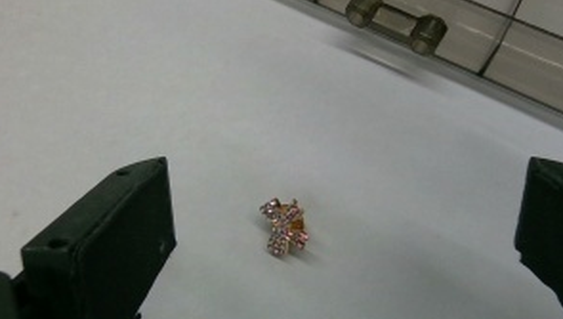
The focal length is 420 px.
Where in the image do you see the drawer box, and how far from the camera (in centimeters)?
(514, 25), 12.3 centimeters

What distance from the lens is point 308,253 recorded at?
0.412ft

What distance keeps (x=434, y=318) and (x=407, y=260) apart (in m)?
0.02

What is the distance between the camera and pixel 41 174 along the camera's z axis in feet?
0.46

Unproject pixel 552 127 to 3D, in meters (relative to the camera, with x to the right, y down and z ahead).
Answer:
(0.096, -0.012, 0.141)

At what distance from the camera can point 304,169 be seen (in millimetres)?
138

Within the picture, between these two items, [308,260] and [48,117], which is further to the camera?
[48,117]

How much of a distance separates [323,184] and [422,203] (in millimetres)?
32

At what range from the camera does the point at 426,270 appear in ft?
0.40

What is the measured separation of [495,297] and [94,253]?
0.355 ft

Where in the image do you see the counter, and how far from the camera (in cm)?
(46, 63), 16.0 cm

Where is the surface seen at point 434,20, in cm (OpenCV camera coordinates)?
(5.3, -4.8, 13.8)

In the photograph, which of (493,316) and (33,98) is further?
(33,98)

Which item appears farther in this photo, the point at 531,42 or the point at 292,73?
the point at 292,73

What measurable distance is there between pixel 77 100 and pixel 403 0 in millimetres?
121

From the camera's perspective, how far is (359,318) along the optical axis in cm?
11.7

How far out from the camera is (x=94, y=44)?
163mm

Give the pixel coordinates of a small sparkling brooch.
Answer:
(285, 226)

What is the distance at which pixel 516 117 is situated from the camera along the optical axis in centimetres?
14.3

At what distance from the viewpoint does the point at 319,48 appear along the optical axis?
159 millimetres
